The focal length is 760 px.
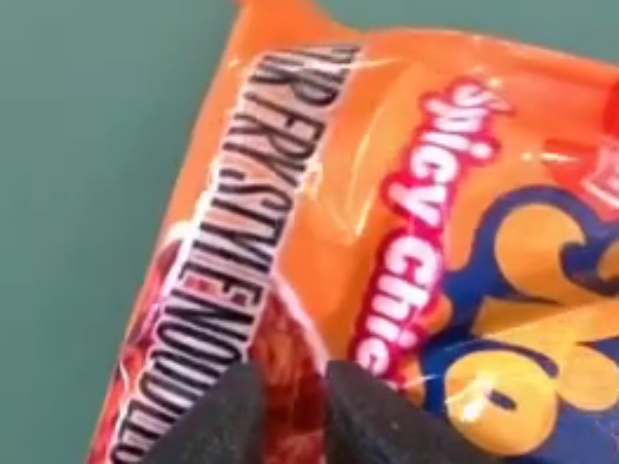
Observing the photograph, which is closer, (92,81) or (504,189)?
(504,189)

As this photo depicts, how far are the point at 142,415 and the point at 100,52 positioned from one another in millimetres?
74

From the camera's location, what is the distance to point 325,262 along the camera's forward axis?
10.8 centimetres

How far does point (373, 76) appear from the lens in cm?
11.5

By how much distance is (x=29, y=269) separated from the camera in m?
0.139

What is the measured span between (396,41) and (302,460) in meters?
0.063

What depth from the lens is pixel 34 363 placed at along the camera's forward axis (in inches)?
5.44

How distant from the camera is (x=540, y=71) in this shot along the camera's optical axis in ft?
0.385

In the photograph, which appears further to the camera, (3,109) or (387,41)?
(3,109)

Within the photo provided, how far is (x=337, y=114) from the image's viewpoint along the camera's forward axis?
11.3cm

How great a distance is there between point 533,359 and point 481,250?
1.6 cm

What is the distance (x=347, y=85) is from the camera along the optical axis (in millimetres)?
115

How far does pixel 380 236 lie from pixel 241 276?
2.0cm

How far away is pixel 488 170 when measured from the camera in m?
0.110

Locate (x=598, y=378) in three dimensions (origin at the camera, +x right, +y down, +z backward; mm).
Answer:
(38, 19, -105)

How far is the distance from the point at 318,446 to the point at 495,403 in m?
0.024

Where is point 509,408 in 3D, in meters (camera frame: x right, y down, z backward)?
(0.026, 0.023, -0.103)

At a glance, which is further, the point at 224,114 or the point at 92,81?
the point at 92,81

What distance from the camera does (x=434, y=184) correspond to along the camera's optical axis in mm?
110

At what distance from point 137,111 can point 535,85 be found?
7.1 centimetres

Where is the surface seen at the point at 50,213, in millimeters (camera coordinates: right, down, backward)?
(-49, -4, -141)
